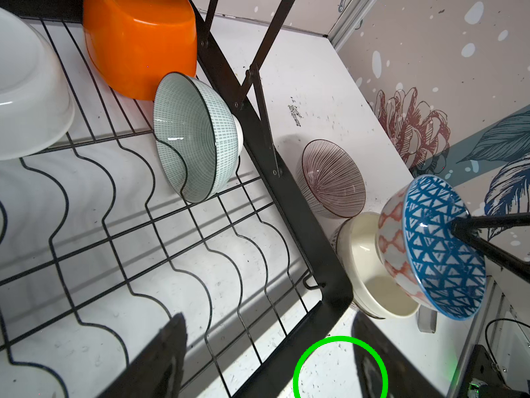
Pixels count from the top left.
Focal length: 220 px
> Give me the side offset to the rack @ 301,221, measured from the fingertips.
right 4.1 centimeters
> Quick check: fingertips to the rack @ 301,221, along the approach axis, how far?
15.9 centimeters
